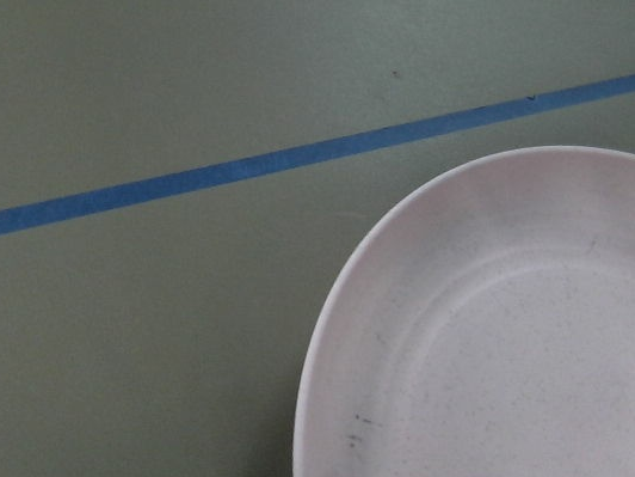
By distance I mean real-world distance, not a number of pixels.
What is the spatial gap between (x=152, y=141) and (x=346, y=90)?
0.296 feet

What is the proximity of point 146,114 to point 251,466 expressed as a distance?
0.480 feet

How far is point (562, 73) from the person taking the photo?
28.0cm

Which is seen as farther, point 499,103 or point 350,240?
point 499,103

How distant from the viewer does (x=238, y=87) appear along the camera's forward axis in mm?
247

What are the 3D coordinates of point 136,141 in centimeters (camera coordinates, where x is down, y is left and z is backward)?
(-4.0, 7.4, -22.7)

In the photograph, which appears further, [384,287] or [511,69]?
[511,69]

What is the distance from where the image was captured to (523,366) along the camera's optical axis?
0.200m

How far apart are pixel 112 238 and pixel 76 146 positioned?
0.045 metres

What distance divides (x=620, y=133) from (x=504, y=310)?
12.3 centimetres

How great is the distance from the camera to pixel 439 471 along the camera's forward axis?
0.179 metres

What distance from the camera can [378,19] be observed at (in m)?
0.279

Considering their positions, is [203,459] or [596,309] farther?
[596,309]

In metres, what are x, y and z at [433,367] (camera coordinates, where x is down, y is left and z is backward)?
(0.045, -0.040, -0.193)

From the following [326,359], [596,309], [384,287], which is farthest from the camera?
[596,309]

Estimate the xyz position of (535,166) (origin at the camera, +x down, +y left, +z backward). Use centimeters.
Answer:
(-2.7, -8.2, -21.0)

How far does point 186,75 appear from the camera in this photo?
9.67 inches

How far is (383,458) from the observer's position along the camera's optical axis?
0.576ft

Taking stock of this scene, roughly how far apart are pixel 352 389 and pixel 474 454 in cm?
4.8

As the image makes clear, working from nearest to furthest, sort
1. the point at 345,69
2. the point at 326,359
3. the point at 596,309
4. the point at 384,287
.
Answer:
1. the point at 326,359
2. the point at 384,287
3. the point at 596,309
4. the point at 345,69

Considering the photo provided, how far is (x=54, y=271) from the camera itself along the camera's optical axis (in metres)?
0.198

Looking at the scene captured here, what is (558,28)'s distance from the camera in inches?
11.61

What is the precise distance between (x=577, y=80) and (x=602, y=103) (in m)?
0.017
